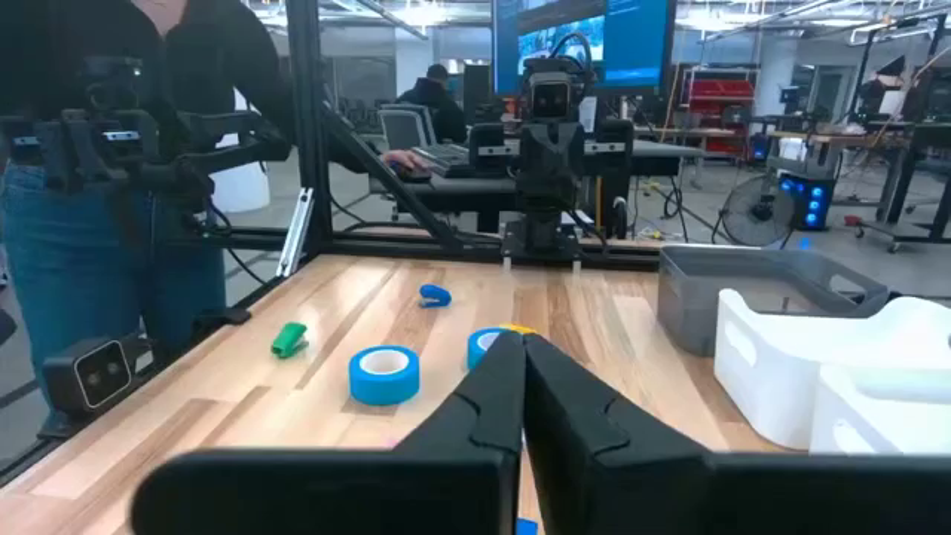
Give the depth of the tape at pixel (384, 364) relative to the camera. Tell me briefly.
Close to 43.4 centimetres.
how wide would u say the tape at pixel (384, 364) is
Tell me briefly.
About 5.9 centimetres, judging by the image.
